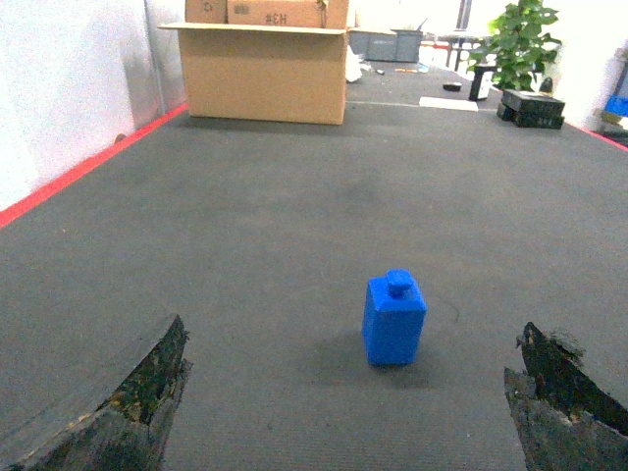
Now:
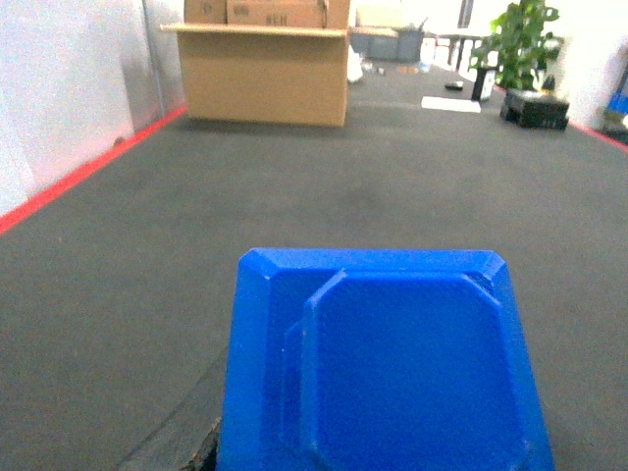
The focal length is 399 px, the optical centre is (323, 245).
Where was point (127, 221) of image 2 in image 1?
[128, 213]
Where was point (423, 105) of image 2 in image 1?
[421, 104]
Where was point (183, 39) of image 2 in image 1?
[184, 37]
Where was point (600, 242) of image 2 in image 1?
[593, 235]
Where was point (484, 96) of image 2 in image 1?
[481, 96]
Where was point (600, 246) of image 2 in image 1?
[593, 238]
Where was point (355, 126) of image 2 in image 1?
[353, 124]
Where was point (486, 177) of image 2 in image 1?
[482, 172]
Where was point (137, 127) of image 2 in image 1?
[138, 124]
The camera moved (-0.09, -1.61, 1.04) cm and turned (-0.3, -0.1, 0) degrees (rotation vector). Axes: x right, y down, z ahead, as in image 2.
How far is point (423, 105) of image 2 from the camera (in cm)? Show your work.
Match in image 1: (421, 104)
Lens distortion: small
Corrected for the turn = (421, 104) rotated by (0.3, 0.1, 0) degrees = (422, 102)
Shift in y = 102 - 105 = -3 px, too small to triangulate
Estimated depth ≈ 147.4 cm
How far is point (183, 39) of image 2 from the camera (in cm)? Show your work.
Match in image 1: (184, 37)
Lens distortion: small
Corrected for the turn = (184, 37) rotated by (0.3, 0.1, 0) degrees = (184, 34)
Shift in y = 34 - 39 = -5 px, too small to triangulate
Estimated depth ≈ 105.1 cm
